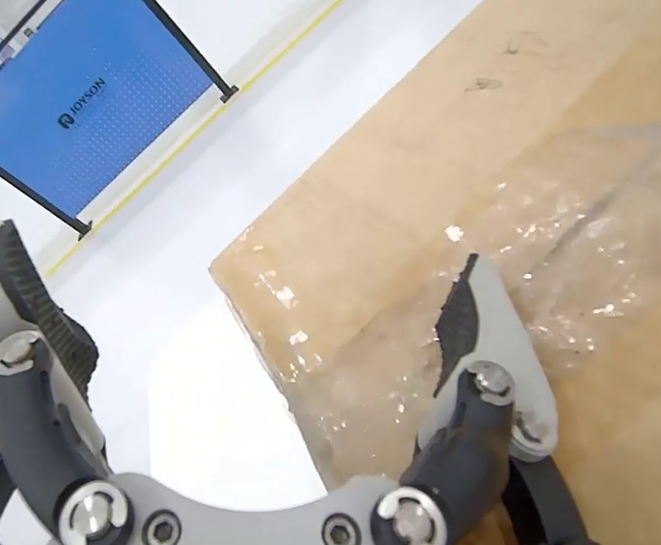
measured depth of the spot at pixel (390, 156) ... 18.9 centimetres
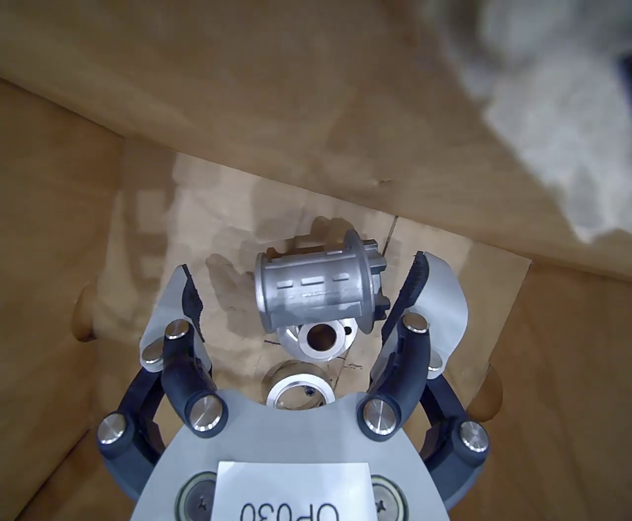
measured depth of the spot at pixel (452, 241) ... 73.9 centimetres
